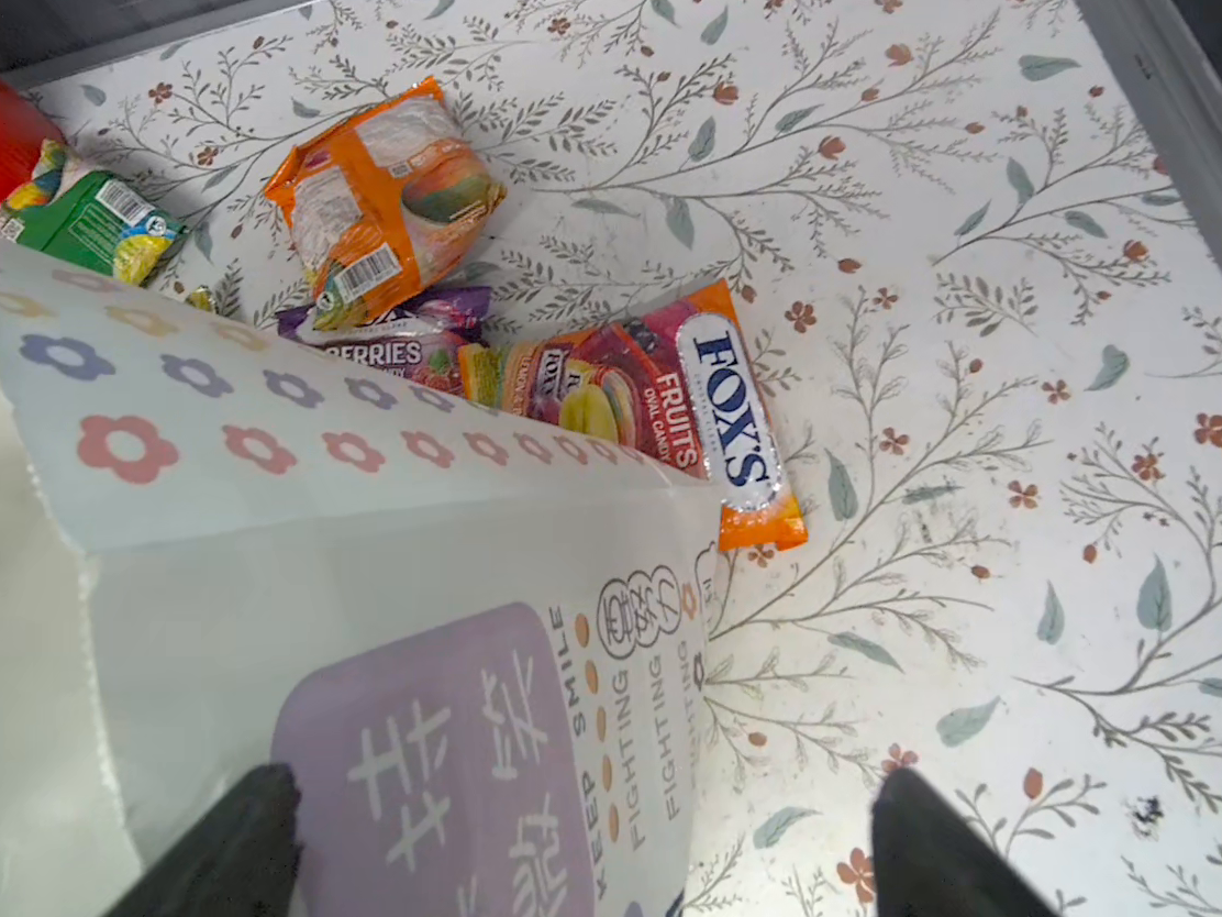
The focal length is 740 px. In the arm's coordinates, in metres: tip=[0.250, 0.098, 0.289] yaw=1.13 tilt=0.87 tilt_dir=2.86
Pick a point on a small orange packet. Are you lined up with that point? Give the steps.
Small orange packet: pixel (385, 192)
Going straight down, the gripper lands at: (649, 760)
Error right in the image ~ -0.153 m
Error up in the image ~ 0.268 m
Image right, in the arm's axes = (cos(yaw), sin(yaw)) = (cos(1.13), sin(1.13)) = (0.427, 0.904)
Image up, in the arm's axes = (-sin(yaw), cos(yaw)) = (-0.904, 0.427)
Move = error right * image right + error up * image up = -0.153 * (0.427, 0.904) + 0.268 * (-0.904, 0.427) = (-0.308, -0.024) m
Goal = tip + move = (0.250, 0.098) + (-0.308, -0.024) = (-0.058, 0.074) m
Length of the move = sqrt((-0.308)**2 + (-0.024)**2) = 0.309 m
Lined up (within 0.02 m)? 0.309 >= 0.02, so no
